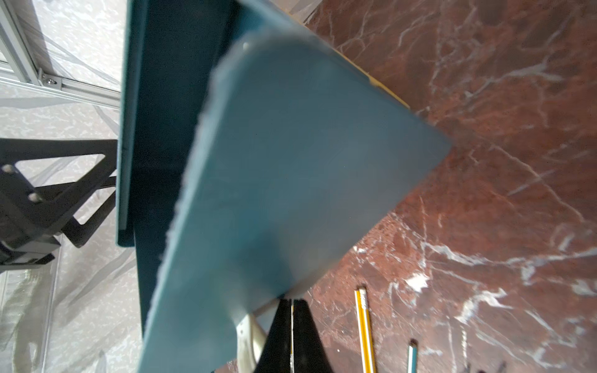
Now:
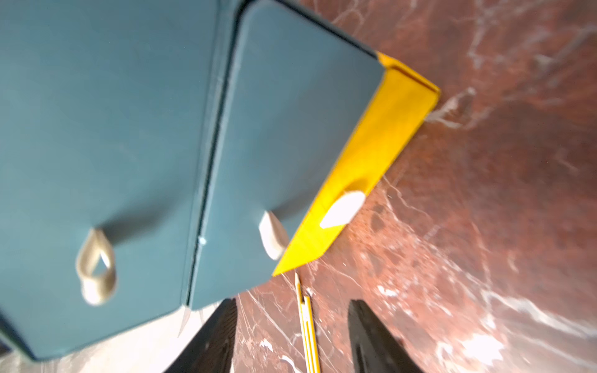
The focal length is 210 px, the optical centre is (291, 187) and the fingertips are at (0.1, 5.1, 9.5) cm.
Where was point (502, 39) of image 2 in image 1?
[448, 78]
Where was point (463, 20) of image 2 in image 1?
[428, 61]
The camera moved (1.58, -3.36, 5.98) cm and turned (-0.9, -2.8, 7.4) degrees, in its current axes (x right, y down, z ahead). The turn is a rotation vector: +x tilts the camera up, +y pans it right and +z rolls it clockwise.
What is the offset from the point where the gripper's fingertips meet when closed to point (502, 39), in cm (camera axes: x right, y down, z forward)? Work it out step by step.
Same point in image 1: (448, 78)
Lens distortion: small
Corrected for the turn = (448, 78) rotated by (0.9, 2.8, -7.4) degrees = (450, 49)
Parallax in x = 450 - 502 = -52 px
Pixels from centre = 450 - 291 = 159 px
Depth = (focal length * move right - pixels from centre * move ahead) / parallax = (210 * 1.58 - 159 * 5.98) / (-52) = (331.8 - 950.82) / (-52) = -619.02 / (-52) = 11.9 cm
Right of the camera ~ 12.0 cm
Down from the camera ~ -7.8 cm
From the fingertips = (right, down, depth) - fingertips = (12.0, -7.8, 11.9) - (0.1, 5.1, 9.5) = (11.9, -12.9, 2.4) cm
If I closed now, would that point be between the fingertips? no
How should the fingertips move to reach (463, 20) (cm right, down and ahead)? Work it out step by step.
Same point in image 1: (428, 61)
Lens distortion: small
Corrected for the turn = (428, 61) rotated by (0.9, 2.8, -7.4) degrees = (426, 34)
Parallax in x = 426 - 463 = -37 px
Pixels from centre = 426 - 291 = 135 px
Depth = (focal length * move right - pixels from centre * move ahead) / parallax = (210 * 1.58 - 135 * 5.98) / (-37) = (331.8 - 807.3) / (-37) = -475.5 / (-37) = 12.9 cm
Right of the camera ~ 10.6 cm
Down from the camera ~ -9.6 cm
From the fingertips = (right, down, depth) - fingertips = (10.6, -9.6, 12.9) - (0.1, 5.1, 9.5) = (10.5, -14.7, 3.4) cm
If I closed now, would that point be between the fingertips? no
